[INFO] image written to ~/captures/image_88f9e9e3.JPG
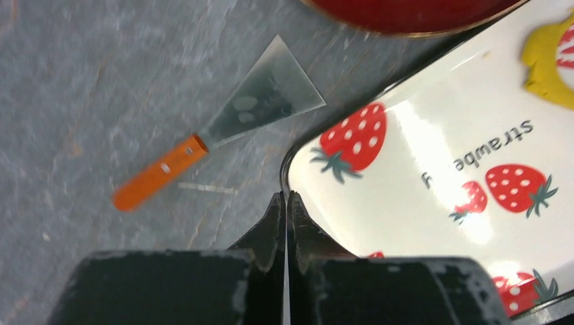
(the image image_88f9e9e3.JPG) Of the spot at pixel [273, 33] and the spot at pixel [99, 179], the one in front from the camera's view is the spot at pixel [273, 33].
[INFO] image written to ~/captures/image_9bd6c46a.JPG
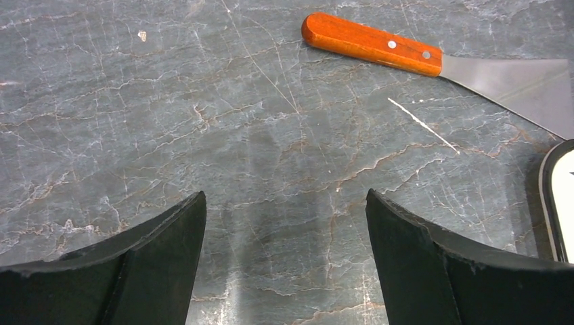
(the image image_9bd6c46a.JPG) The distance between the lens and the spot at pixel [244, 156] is 209 millimetres.
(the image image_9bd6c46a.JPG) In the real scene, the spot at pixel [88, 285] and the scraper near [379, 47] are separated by 228 millimetres, point to point.
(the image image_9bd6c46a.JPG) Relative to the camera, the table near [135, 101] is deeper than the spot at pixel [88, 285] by 151 millimetres.
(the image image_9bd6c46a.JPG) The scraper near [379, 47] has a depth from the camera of 225 millimetres.
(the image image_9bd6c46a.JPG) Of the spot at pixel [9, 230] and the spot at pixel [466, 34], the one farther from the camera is the spot at pixel [466, 34].
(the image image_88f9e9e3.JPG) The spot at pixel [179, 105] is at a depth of 315 millimetres.
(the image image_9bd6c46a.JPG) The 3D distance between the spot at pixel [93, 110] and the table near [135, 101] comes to 29 millimetres.
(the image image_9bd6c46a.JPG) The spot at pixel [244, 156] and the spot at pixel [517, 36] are 270 millimetres apart.
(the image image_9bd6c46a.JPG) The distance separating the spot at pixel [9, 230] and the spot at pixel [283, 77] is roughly 207 millimetres.
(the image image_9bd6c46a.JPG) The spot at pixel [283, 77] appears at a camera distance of 229 millimetres.
